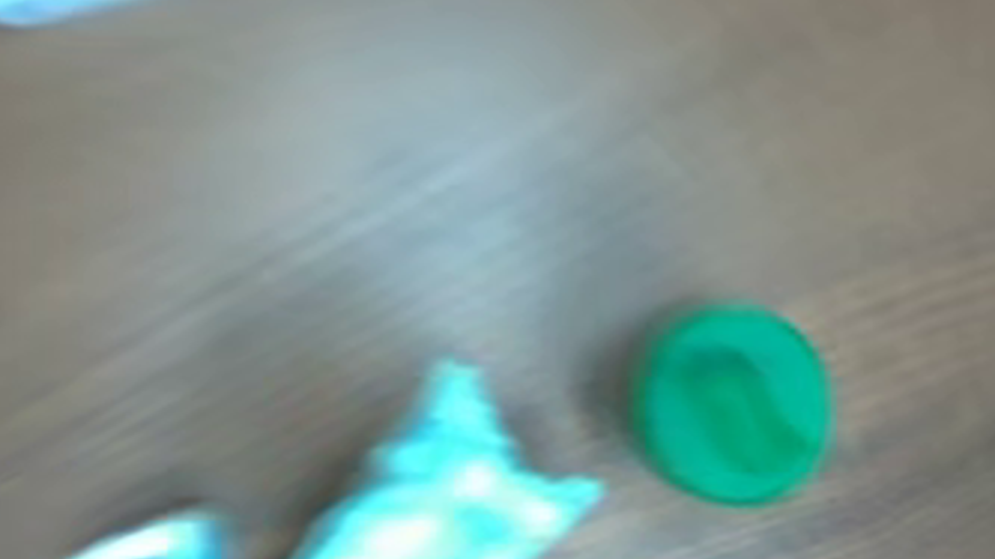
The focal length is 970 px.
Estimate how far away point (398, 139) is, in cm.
42.5
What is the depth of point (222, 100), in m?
0.42
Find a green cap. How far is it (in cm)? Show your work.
Location: (730, 378)
Opposite edges: (732, 306), (732, 503)
Size in pixels = 503 − 306 = 197 px
Actual size ≈ 6.6 cm
Distance = focal length × actual size ÷ size in pixels = 970 × 6.6 ÷ 197 = 32.5 cm
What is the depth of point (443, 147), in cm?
42.6
